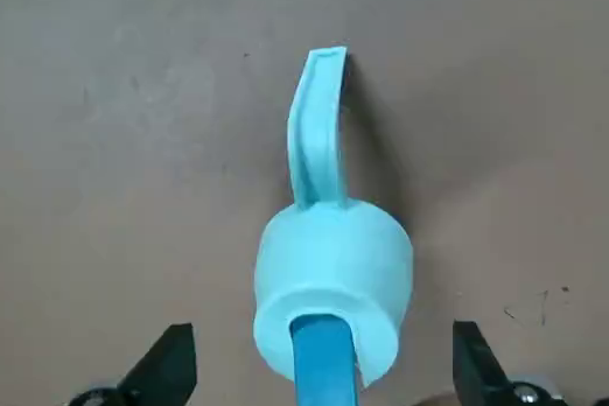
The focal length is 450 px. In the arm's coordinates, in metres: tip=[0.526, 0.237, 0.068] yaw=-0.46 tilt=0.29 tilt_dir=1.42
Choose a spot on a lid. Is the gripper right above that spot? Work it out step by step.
Lid: pixel (333, 267)
Where the gripper would land: (326, 329)
Error right in the picture ≈ 0.002 m
Error up in the picture ≈ 0.020 m
Picture right, in the arm's axes = (cos(yaw), sin(yaw)) = (cos(-0.46), sin(-0.46)) = (0.896, -0.444)
Picture up, in the arm's axes = (-sin(yaw), cos(yaw)) = (0.444, 0.896)
Move = error right × picture right + error up × picture up = 0.002 × (0.896, -0.444) + 0.020 × (0.444, 0.896) = (0.011, 0.017) m
Goal = tip + move = (0.526, 0.237) + (0.011, 0.017) = (0.537, 0.254) m
Distance to move = √(0.011² + 0.017²) = 0.02025 m
Lined up (within 0.02 m)? 0.02025 ≥ 0.02, so no
